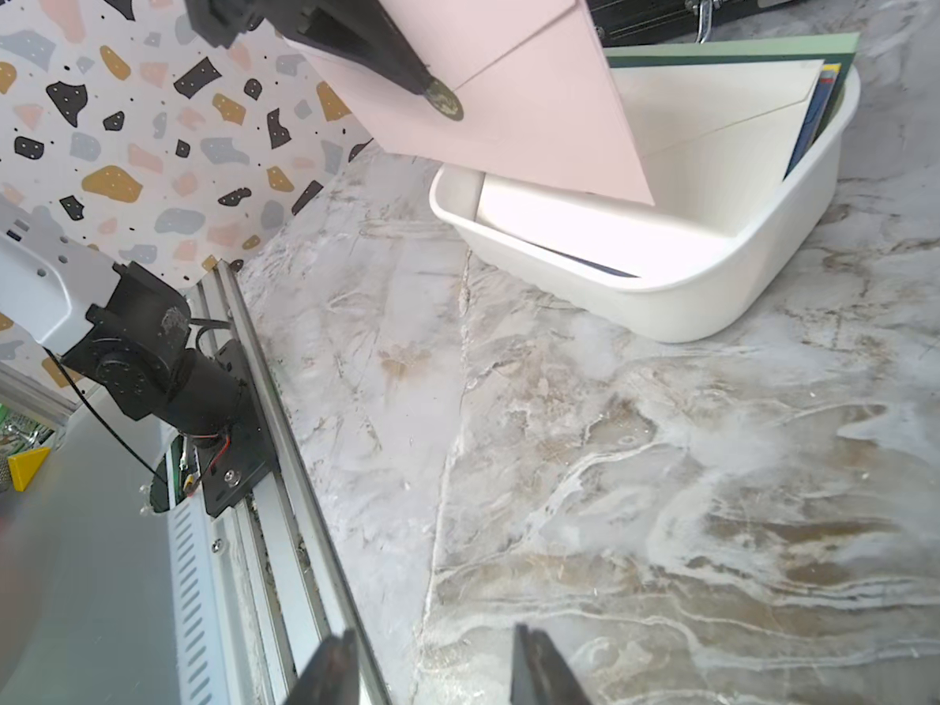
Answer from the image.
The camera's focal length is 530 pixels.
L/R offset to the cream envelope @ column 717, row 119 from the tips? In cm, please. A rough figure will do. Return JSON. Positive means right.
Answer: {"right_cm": 15}
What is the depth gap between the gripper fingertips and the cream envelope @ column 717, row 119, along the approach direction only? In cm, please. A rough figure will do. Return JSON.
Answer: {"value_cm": 24}
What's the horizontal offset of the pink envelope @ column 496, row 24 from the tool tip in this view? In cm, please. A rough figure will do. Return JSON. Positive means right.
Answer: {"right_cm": 2}
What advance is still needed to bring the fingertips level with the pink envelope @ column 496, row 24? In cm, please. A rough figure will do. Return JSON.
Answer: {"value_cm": 18}
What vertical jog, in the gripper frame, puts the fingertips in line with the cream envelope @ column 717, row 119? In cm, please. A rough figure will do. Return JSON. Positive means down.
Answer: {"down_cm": -7}
